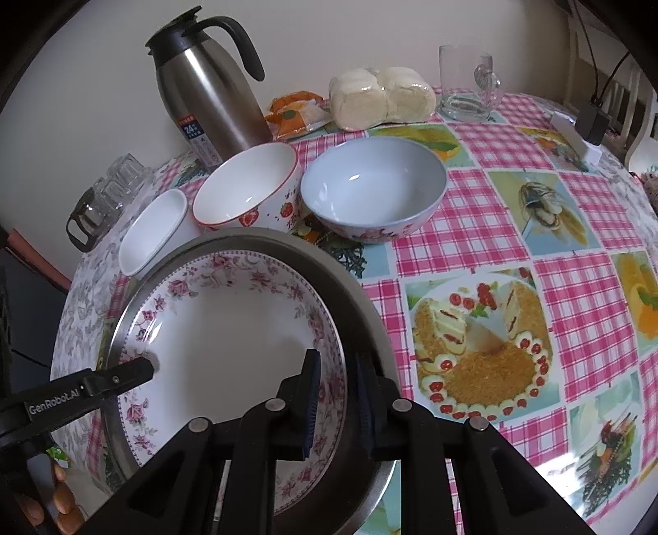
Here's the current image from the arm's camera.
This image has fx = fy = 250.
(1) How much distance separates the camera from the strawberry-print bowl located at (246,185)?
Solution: 10.0 inches.
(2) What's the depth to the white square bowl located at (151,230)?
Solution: 10.1 inches.
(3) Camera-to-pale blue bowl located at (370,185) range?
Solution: 8.5 inches.
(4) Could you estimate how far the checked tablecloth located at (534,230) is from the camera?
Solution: 7.0 inches.
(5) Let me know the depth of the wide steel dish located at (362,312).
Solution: 5.0 inches.
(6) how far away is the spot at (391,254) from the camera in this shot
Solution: 8.0 inches.
